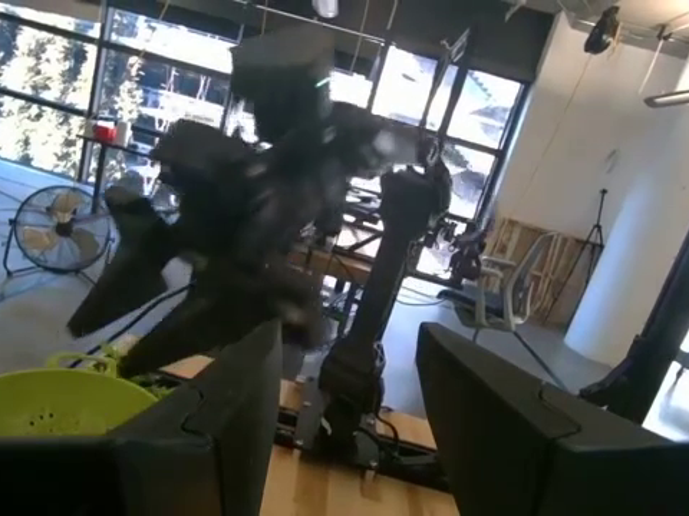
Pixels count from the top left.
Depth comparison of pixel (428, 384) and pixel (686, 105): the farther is pixel (686, 105).
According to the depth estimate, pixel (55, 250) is 2.93 m from the camera.
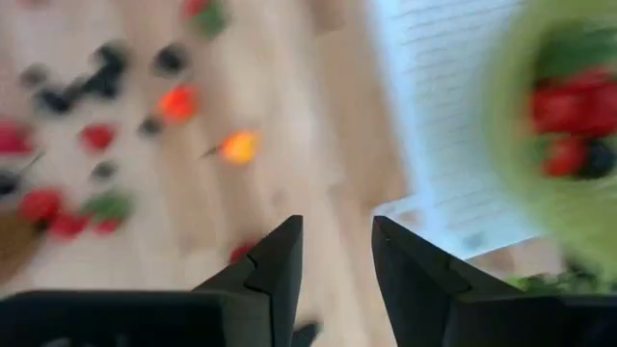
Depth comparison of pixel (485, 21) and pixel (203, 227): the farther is pixel (203, 227).
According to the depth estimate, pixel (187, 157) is 0.30 m from the camera.
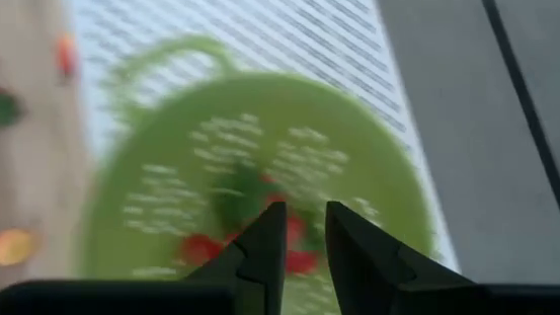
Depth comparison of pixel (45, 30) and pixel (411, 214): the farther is pixel (45, 30).
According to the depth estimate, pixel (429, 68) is 1.50 m from the camera.
